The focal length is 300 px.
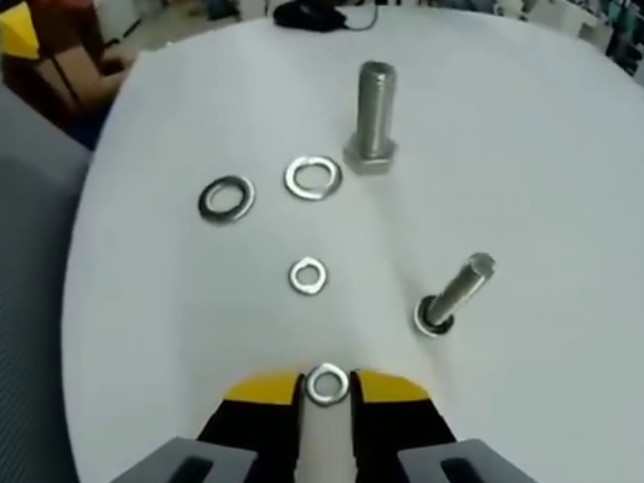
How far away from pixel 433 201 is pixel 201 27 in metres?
3.472

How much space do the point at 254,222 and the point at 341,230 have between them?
49 mm

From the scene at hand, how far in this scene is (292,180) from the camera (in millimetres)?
181

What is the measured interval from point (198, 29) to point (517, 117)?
3.416 metres

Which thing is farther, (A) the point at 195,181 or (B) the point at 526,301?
(A) the point at 195,181

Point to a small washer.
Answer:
(326, 385)

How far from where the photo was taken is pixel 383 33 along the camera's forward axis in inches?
12.53

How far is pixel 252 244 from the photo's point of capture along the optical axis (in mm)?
160

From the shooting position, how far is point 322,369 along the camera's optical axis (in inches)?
4.93

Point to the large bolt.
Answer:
(372, 111)

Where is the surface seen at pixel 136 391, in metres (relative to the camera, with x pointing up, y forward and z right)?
(-0.077, 0.118, -0.094)

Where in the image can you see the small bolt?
(455, 295)

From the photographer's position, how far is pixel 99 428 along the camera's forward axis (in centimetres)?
10.5

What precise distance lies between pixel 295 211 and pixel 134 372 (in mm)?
127

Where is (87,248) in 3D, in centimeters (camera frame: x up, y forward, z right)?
(-0.5, 16.4, -16.3)

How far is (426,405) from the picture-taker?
0.078 metres

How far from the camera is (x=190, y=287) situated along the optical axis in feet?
0.487

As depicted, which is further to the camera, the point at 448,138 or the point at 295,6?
the point at 295,6

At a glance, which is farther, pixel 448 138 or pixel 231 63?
pixel 231 63

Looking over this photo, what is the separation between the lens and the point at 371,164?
178mm
